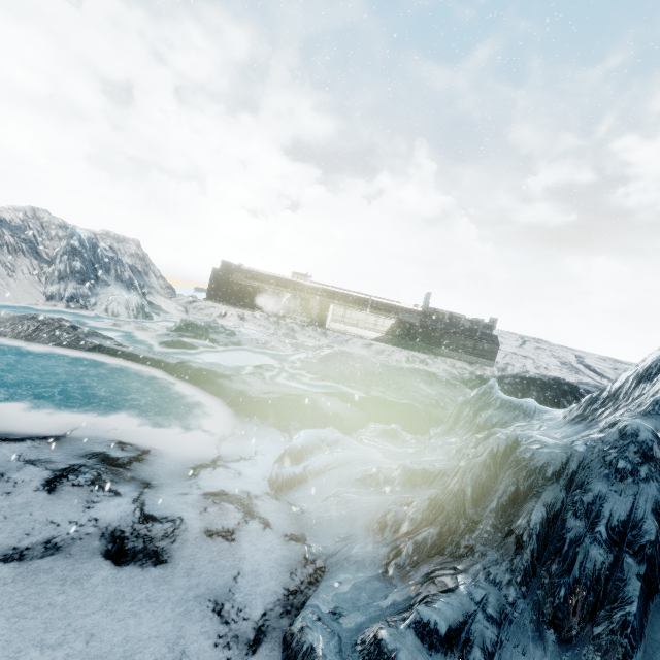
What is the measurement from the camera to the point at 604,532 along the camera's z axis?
354cm

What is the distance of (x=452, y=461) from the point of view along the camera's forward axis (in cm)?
682

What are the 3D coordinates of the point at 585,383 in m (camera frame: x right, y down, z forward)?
(20.34, 4.23, 26.30)

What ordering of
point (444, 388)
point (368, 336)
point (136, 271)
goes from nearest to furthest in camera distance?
point (444, 388) < point (136, 271) < point (368, 336)

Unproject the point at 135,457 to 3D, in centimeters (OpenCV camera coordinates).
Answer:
(-439, 288, 746)

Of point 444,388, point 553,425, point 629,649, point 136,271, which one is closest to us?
point 629,649

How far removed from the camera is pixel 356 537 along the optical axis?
584cm

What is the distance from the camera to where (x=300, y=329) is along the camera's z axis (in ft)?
107

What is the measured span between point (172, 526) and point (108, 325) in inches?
688

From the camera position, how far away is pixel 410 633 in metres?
3.46

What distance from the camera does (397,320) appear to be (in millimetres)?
35625

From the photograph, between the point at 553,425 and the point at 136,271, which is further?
the point at 136,271

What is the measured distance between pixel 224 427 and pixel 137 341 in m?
10.5

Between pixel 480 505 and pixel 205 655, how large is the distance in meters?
3.87

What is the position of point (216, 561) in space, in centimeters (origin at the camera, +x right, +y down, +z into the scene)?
(-176, 357, 509)

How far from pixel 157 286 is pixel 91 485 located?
29818 millimetres

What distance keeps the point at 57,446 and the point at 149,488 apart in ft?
8.51

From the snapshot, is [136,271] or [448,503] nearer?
[448,503]

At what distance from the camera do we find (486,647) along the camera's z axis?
331cm

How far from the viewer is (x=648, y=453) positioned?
3.99m

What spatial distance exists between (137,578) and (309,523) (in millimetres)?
2896

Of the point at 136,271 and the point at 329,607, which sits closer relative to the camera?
the point at 329,607

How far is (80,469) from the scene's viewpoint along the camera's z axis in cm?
632
